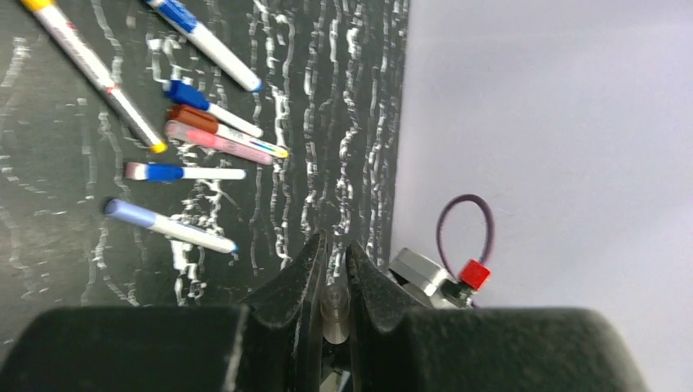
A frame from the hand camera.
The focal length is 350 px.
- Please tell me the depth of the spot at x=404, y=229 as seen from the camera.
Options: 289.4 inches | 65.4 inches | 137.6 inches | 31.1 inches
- 31.1 inches
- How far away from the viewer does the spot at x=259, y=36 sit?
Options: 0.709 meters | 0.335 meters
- 0.335 meters
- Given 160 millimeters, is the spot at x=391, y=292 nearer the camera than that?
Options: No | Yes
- Yes
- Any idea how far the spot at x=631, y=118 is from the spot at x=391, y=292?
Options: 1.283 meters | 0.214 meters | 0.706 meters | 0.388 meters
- 0.706 meters
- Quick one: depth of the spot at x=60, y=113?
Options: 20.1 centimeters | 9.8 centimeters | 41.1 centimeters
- 20.1 centimeters
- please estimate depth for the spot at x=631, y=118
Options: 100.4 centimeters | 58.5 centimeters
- 58.5 centimeters
